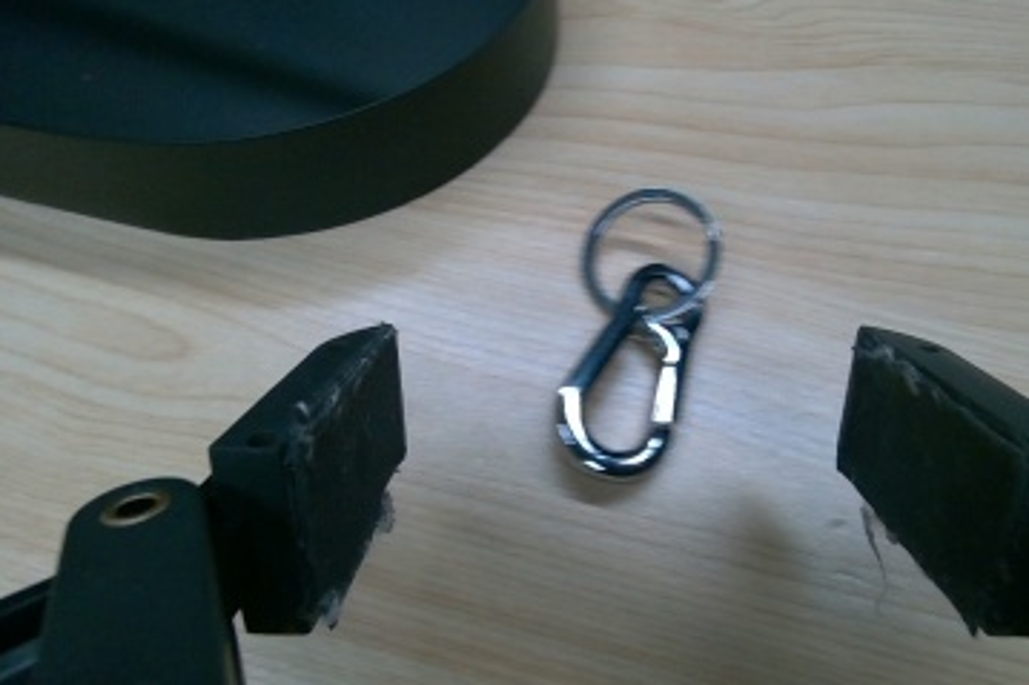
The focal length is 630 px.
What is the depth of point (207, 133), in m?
0.156
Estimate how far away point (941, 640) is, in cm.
10.5
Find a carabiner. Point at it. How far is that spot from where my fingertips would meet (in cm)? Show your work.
Where the fingertips would meet: at (621, 377), depth ≈ 11.2 cm
Carabiner: at (609, 462), depth ≈ 11.7 cm
Ahead = object depth - fingertip depth = 11.7 - 11.2 = 0.5 cm
Right of the fingertips ≈ -0.2 cm
Down from the fingertips ≈ 1.6 cm
Distance = sqrt(ahead^2 + right^2 + down^2) = sqrt(0.5^2 + (-0.2)^2 + 1.6^2) = 1.7 cm
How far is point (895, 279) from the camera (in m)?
0.142
